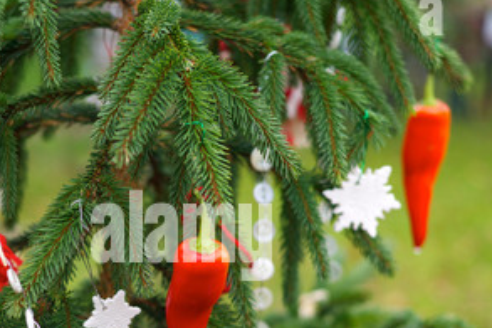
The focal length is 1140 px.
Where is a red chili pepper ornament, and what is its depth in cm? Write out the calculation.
Location: (423, 158)
Edge pixels: (415, 251), (434, 78)
Apparent span = sqrt((434 - 415)^2 + (251 - 78)^2) = 174 px
Real span ≈ 14.0 cm
Depth = focal length * real span / apparent span = 1140 * 14.0 / 174 = 91.7 cm
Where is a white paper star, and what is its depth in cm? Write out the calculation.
Location: (363, 199)
Edge pixels: (336, 226), (392, 170)
Apparent span = sqrt((392 - 336)^2 + (226 - 170)^2) = 79 px
Real span ≈ 6.1 cm
Depth = focal length * real span / apparent span = 1140 * 6.1 / 79 = 88.0 cm
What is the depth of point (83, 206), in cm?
78.2
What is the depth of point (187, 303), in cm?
75.2
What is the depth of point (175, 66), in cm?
74.7
